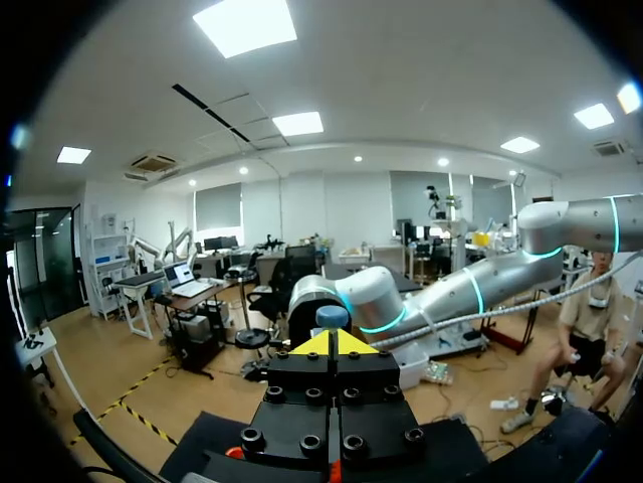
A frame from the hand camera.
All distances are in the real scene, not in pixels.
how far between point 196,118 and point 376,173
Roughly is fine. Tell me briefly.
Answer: Best guess: 4.1 metres.
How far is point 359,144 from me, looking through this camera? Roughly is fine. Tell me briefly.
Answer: The camera is 3.1 metres from point 359,144.
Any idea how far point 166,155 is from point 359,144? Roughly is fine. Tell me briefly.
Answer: Estimated: 3.2 metres.
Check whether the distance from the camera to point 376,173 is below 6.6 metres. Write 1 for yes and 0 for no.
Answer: 1
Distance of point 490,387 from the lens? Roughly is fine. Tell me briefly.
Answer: That's 1.0 metres.
